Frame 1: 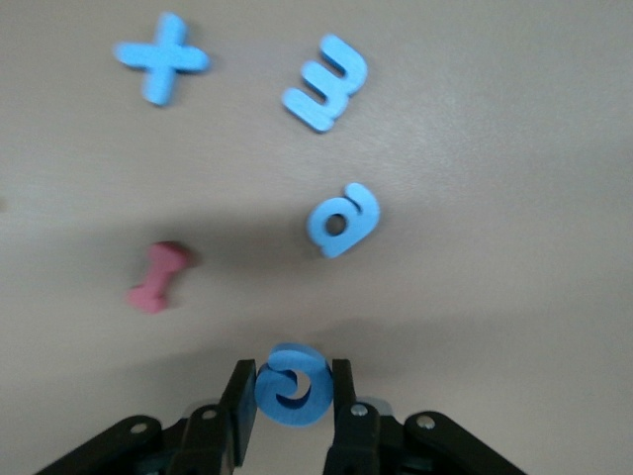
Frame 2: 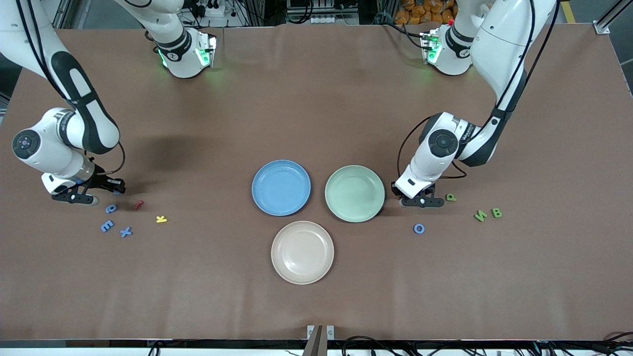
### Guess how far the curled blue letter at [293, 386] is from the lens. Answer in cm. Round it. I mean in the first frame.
15 centimeters

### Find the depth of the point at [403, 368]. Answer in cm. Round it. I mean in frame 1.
19 centimeters

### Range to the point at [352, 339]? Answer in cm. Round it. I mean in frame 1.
19 centimeters

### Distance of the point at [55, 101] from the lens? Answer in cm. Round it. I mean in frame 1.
17 centimeters

